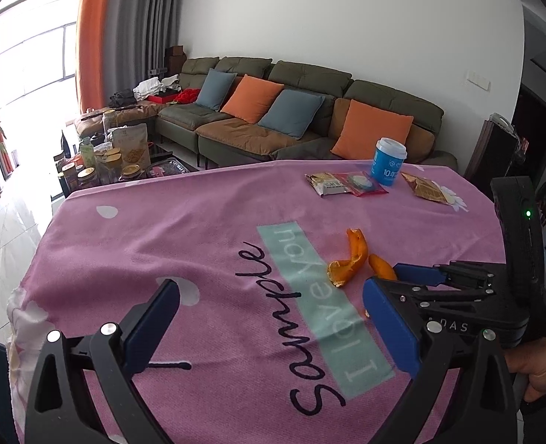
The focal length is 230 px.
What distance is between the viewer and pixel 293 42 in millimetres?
1590

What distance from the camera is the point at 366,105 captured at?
1.21 metres

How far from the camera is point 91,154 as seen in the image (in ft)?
2.41

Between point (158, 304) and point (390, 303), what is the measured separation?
98mm

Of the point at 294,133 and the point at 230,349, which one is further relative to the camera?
the point at 294,133

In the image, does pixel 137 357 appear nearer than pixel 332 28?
Yes

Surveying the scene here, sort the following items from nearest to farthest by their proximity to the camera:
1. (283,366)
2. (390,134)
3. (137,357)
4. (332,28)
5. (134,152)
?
(137,357)
(283,366)
(134,152)
(390,134)
(332,28)

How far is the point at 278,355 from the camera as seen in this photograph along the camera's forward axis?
0.15 metres

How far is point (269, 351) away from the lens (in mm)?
148

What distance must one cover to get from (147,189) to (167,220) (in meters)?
0.07

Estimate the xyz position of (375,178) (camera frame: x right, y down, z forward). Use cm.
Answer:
(18.9, -7.8, 38.5)

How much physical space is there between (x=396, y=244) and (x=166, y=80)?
310.8cm

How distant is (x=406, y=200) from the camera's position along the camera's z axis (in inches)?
13.73

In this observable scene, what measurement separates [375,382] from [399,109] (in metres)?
1.55

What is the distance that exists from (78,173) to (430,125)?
1.91 metres

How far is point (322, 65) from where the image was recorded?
1.55 metres

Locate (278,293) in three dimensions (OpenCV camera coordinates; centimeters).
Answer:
(0.5, 6.1, 19.0)

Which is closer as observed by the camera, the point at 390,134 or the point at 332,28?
the point at 390,134

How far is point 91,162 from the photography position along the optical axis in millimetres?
739

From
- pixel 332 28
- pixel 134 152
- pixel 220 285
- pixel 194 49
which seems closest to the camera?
pixel 220 285

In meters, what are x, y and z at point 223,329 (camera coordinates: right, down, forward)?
(-0.037, 0.081, 0.156)

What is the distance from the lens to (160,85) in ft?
6.97

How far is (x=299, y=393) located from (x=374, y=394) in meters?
0.06
